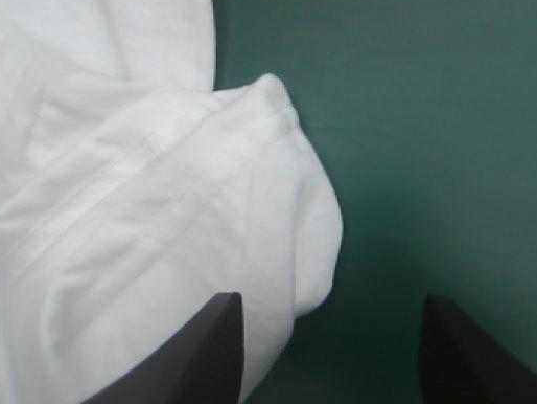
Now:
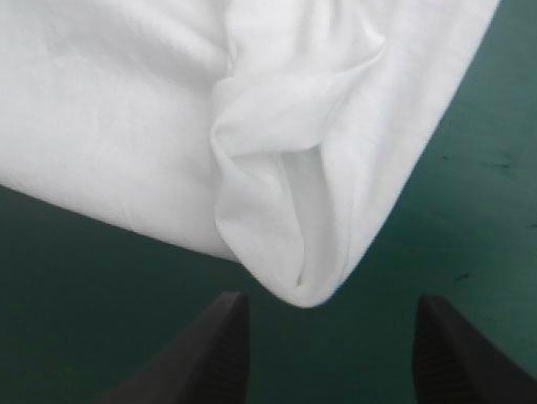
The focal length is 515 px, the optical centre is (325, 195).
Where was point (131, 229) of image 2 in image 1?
out of view
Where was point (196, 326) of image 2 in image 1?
on the gripper
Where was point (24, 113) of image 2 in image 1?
out of view
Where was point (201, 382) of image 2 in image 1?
on the gripper
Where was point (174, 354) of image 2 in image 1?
on the gripper
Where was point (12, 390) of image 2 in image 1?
out of view
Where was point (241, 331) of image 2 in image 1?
on the gripper
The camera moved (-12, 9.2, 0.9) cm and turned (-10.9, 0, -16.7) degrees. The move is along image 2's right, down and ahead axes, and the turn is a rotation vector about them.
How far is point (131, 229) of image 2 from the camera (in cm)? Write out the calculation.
Match in image 1: out of view, so can't triangulate
Estimated depth ≈ 18.8 cm
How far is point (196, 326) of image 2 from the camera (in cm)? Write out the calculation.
Match in image 1: it moves with the camera, so can't triangulate
Estimated depth ≈ 10.0 cm
